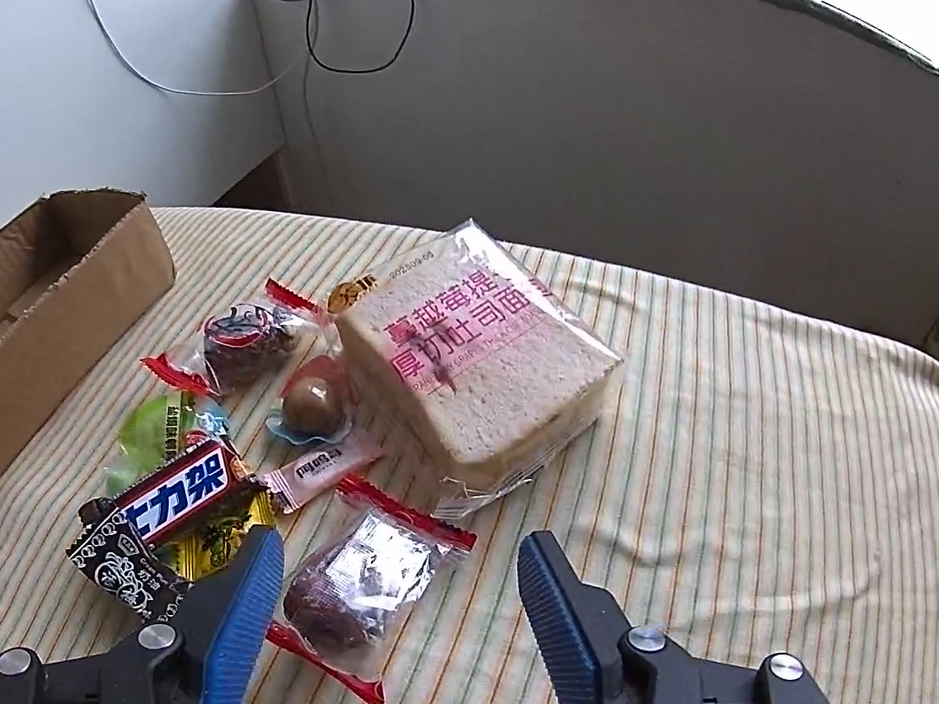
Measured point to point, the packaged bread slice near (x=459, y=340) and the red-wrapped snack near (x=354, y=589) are 10.4 centimeters apart.
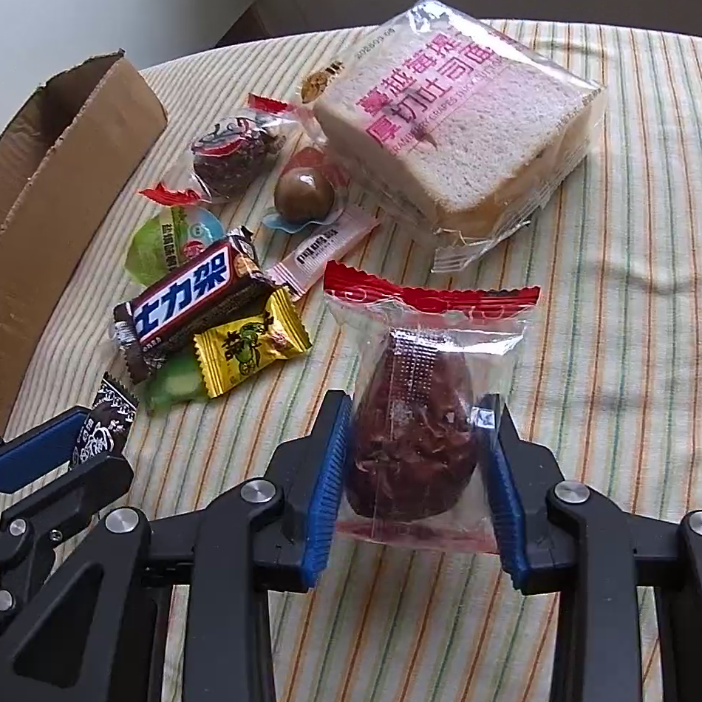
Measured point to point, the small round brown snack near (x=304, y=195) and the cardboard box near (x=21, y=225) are 16.6 centimeters apart.
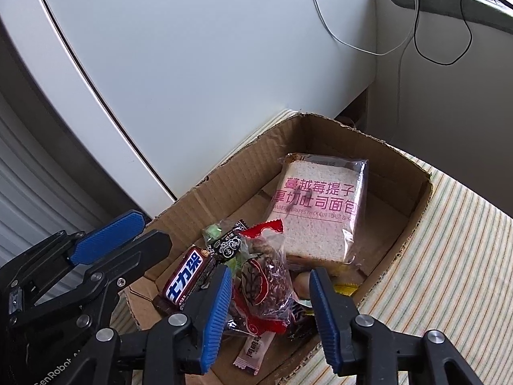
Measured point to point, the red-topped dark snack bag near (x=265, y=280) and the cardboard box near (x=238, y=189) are 12.8 centimeters apart.
